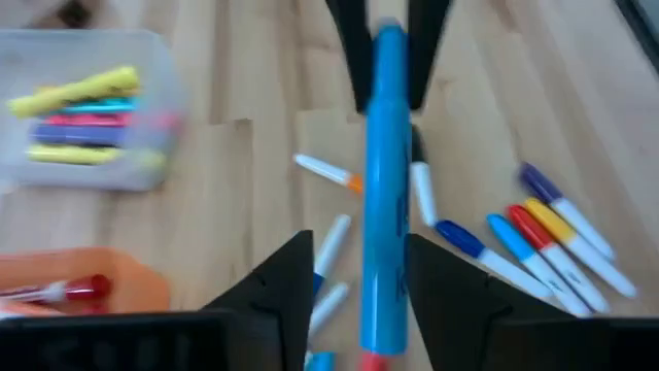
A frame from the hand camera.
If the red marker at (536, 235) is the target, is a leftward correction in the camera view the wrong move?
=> Yes
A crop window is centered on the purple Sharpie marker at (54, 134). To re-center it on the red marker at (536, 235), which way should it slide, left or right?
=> Right
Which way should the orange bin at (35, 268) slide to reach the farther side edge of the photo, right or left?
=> Right
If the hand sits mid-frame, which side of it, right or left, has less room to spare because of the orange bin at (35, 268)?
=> Left
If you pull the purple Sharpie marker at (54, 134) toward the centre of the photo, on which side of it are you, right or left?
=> Right
